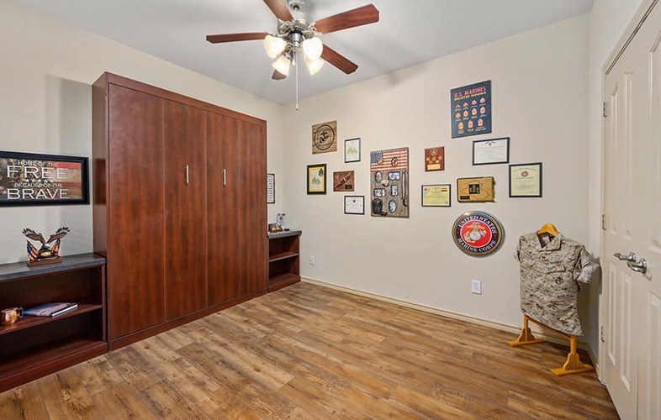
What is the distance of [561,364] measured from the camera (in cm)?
201

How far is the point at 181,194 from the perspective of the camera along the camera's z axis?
8.92ft

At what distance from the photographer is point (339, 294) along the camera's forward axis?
361cm

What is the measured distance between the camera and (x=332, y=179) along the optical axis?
12.4 ft

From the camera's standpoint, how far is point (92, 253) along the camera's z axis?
2449 mm

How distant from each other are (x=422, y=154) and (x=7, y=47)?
3.61 metres

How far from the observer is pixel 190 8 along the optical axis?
7.05ft

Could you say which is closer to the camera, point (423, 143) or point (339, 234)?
point (423, 143)

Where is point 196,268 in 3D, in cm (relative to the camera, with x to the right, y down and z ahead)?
(-139, 60, 285)

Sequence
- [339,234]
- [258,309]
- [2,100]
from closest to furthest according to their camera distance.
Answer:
[2,100] < [258,309] < [339,234]

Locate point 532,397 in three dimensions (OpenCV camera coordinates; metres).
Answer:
(1.24, 1.15, 1.69)

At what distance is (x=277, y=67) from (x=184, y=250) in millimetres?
1938

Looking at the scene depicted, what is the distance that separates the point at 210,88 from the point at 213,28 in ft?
3.65

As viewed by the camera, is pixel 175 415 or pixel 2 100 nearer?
pixel 175 415

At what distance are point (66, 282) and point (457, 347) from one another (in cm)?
329

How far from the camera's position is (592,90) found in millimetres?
2086

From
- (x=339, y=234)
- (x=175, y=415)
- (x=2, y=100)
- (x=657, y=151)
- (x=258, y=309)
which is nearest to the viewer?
(x=657, y=151)

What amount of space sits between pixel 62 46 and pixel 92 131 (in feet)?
2.30

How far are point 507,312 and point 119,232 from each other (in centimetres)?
349

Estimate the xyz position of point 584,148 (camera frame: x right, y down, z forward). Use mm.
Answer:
(2022, -493, 2199)

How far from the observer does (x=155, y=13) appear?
7.27 ft

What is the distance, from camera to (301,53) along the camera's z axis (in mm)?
2873

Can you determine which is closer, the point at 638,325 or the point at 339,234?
the point at 638,325
